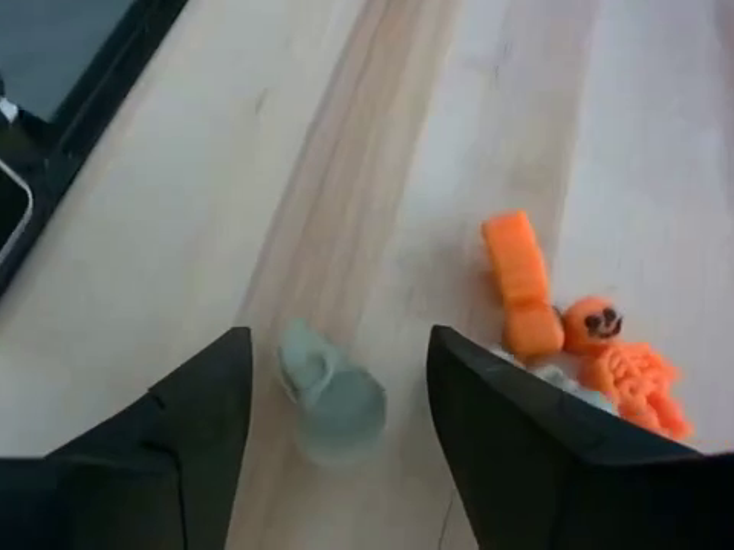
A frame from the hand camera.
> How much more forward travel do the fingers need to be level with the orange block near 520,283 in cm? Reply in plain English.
Looks like 1.3 centimeters.
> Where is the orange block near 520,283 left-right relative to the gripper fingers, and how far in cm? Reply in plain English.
4.1 centimeters right, more or less.
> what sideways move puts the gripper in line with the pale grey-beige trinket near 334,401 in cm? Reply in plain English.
Should be 0.3 centimeters left.
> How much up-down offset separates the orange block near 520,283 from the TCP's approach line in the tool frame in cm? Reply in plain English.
Just 1.2 centimeters up.
